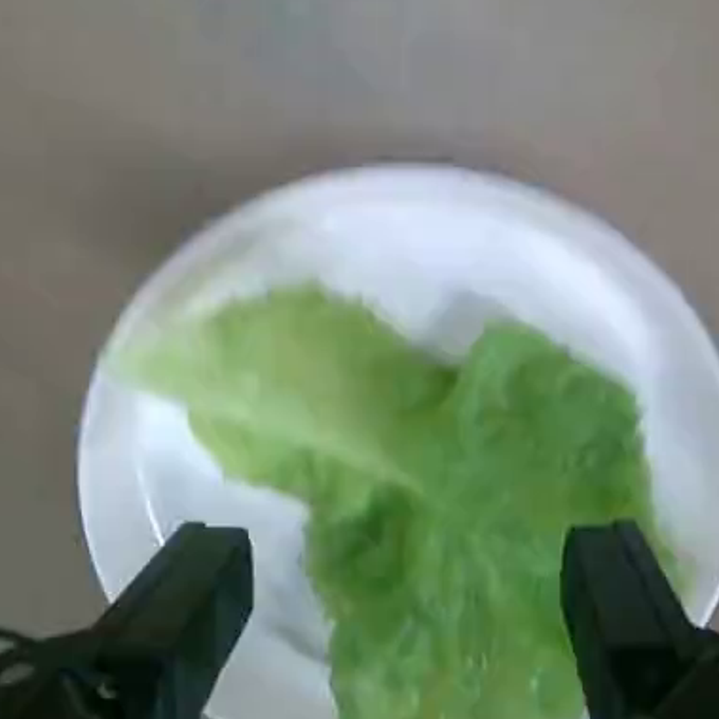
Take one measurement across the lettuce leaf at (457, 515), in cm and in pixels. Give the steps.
Physical span: about 15.4 cm
Endpoints: (316, 286), (581, 716)
Span in the image = sqrt((581 - 316)^2 + (716 - 286)^2) = 505 px
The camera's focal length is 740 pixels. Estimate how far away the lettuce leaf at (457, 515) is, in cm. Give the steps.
Distance = focal length * physical span / span in the image = 740 * 15.4 / 505 = 22.6 cm
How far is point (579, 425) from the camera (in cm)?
21.6
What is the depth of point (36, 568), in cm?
23.2
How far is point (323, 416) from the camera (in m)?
0.21
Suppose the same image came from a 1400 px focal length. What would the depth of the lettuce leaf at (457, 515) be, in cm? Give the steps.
Distance = focal length * physical span / span in the image = 1400 * 15.4 / 505 = 42.7 cm
